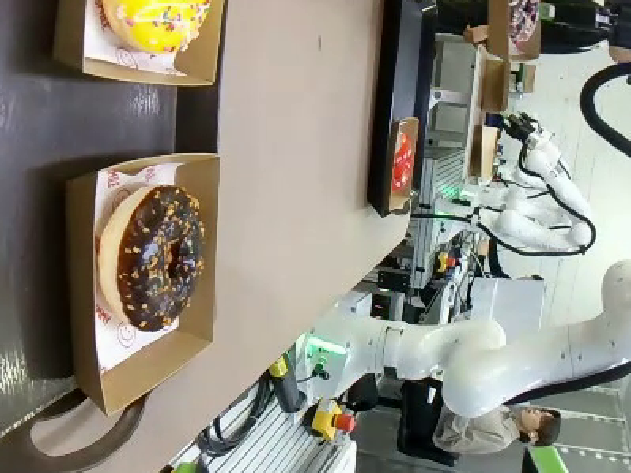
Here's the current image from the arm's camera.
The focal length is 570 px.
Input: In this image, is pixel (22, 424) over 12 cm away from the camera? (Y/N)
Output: Y
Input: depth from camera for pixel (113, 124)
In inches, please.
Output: approximately 13.3 in
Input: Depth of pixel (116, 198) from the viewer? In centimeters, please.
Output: approximately 33.1 cm
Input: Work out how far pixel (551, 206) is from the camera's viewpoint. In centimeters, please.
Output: approximately 254.7 cm
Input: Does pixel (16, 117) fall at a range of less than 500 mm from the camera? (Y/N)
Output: Y
